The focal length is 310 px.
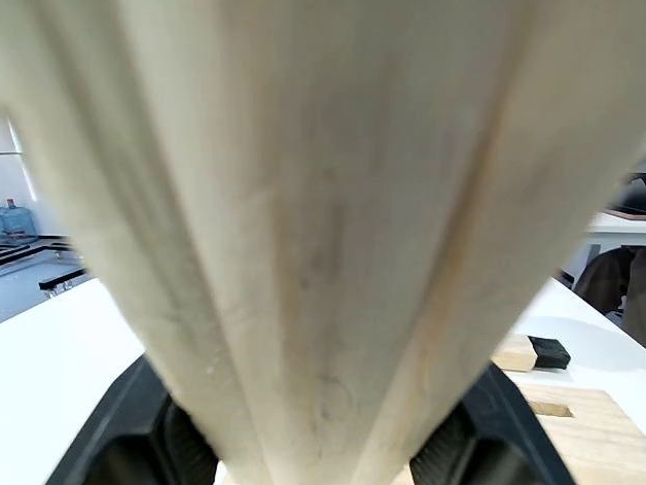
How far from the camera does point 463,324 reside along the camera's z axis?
4.8 cm

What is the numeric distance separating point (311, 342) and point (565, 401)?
250mm

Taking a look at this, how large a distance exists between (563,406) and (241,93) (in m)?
0.269

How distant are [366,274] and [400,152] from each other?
0.018 metres

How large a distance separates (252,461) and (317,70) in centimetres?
7.2

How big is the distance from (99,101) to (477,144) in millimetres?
70

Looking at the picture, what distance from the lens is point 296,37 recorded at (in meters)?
0.050

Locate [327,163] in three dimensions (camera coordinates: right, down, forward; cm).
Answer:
(0.1, -1.1, 4.6)

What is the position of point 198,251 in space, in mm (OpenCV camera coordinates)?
(-21, 2, 51)

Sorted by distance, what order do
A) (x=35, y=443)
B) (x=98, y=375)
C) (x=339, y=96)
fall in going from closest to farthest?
(x=339, y=96)
(x=35, y=443)
(x=98, y=375)

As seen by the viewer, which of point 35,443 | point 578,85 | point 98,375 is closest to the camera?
point 578,85

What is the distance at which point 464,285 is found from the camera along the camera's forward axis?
66 mm

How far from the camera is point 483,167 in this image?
6.5 cm

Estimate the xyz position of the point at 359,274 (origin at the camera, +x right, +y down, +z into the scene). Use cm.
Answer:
(0.6, 0.5, 4.7)

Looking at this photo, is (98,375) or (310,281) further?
(98,375)

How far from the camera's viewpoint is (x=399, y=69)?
49mm

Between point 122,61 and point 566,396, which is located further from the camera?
point 566,396

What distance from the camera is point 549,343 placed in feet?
0.932

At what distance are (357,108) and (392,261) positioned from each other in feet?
0.073

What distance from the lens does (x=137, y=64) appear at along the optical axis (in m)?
0.055

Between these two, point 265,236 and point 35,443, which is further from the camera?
point 35,443

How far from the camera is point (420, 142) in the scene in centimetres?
4.5

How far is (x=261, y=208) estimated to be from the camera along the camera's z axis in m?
0.048
